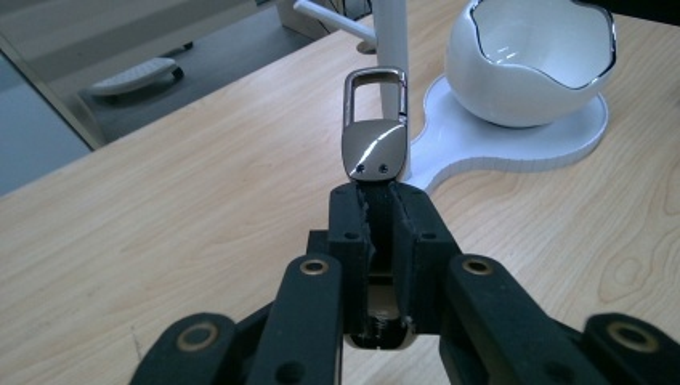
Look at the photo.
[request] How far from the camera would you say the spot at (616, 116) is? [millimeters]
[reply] around 333mm
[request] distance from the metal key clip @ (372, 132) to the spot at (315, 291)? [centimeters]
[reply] around 6.3cm
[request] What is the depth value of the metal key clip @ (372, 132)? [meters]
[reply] around 0.113m
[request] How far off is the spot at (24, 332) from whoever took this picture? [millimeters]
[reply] around 269mm
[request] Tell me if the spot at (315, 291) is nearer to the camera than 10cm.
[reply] yes
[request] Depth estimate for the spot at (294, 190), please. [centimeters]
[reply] around 32.8cm
